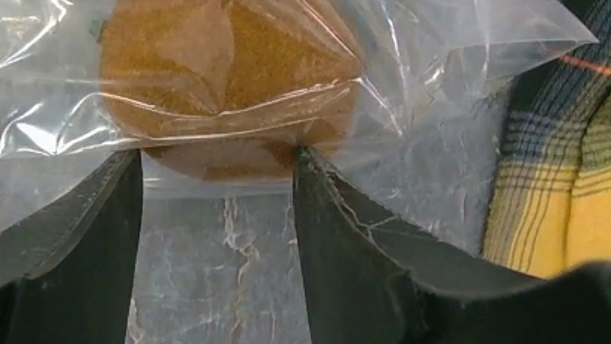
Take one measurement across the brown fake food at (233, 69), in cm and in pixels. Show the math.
Actual size ≈ 6.4 cm
Endpoints: (101, 45), (356, 93)
Apparent size = √((356 - 101)² + (93 - 45)²) = 259 px
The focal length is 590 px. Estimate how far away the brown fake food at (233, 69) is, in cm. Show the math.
Depth = focal length × actual size / apparent size = 590 × 6.4 / 259 = 14.6 cm
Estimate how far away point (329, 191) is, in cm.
11.0
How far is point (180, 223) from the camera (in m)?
0.19
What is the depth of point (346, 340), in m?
0.08
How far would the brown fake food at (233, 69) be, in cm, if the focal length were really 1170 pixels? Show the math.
Depth = focal length × actual size / apparent size = 1170 × 6.4 / 259 = 28.9 cm
